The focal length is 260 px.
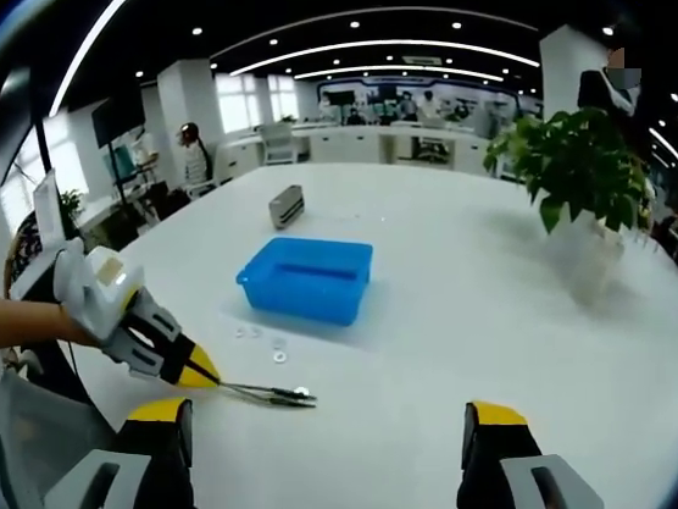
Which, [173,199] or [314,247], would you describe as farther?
[173,199]

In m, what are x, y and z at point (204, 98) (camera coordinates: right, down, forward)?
(-2.102, -2.601, 3.197)

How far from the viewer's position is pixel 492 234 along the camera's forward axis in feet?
1.637

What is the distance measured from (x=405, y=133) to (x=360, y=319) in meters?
2.752

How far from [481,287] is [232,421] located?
384 mm

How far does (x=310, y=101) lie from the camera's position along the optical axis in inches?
224.36

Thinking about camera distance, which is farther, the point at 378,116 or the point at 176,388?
the point at 378,116

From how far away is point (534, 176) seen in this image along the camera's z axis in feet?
1.299

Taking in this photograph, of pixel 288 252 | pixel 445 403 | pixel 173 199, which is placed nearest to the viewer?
pixel 445 403

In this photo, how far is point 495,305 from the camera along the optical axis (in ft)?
1.056

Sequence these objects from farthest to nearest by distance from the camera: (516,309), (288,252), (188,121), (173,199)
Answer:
1. (188,121)
2. (173,199)
3. (288,252)
4. (516,309)

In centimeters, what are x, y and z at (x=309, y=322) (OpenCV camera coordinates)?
(-3.8, 8.8, 32.3)

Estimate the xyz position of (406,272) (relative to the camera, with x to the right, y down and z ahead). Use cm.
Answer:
(10.8, 2.8, 40.1)

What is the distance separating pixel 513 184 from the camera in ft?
2.783

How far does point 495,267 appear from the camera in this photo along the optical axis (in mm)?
398

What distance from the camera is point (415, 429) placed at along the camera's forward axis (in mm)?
194

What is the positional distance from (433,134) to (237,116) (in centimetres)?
430.8

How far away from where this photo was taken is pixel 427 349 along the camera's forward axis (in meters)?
0.274

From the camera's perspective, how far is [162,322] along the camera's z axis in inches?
8.17

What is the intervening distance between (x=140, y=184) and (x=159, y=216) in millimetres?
362

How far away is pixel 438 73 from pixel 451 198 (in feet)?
18.052

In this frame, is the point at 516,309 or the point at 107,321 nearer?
the point at 107,321

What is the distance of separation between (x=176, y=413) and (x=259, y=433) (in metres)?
0.168
